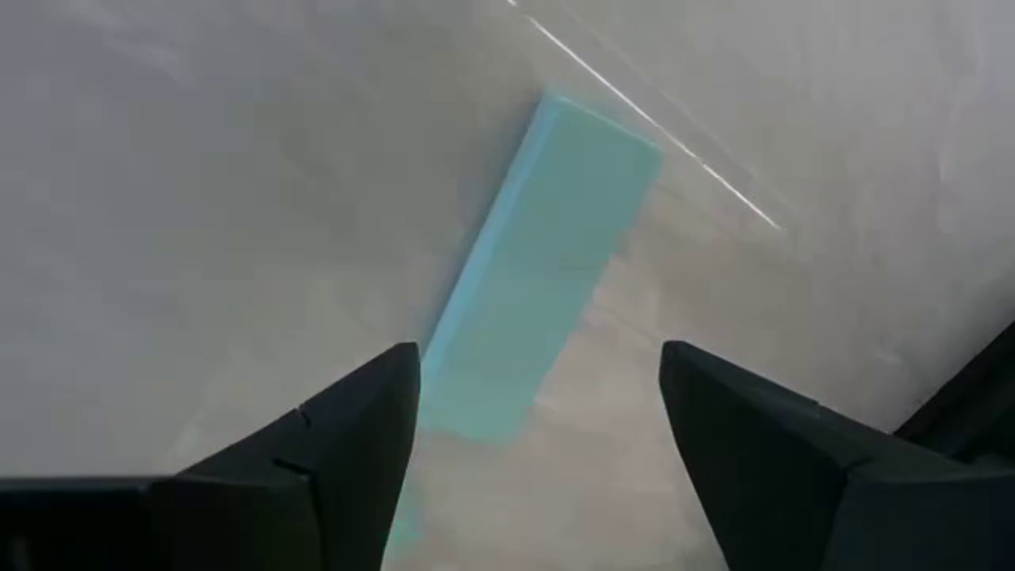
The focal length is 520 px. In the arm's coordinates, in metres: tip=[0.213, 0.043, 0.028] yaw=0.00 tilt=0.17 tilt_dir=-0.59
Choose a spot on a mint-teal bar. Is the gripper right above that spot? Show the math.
Mint-teal bar: pixel (540, 270)
Going straight down, the gripper lands at: (522, 285)
Gap right in the picture ≈ 0.005 m
Gap up in the picture ≈ 0.004 m
Picture right, in the arm's axes = (cos(yaw), sin(yaw)) = (cos(0.00), sin(0.00)) = (1.000, 0.000)
Picture up, in the arm's axes = (-sin(yaw), cos(yaw)) = (0.000, 1.000)
Move = gap right · picture right + gap up · picture up = 0.005 · (1.000, 0.000) + 0.004 · (0.000, 1.000) = (0.005, 0.004) m
Target = tip + move = (0.213, 0.043) + (0.005, 0.004) = (0.218, 0.047) m
Length of the move = √(0.005² + 0.004²) = 0.006 m
Lined up (within 0.02 m)? 0.006 < 0.02, so yes
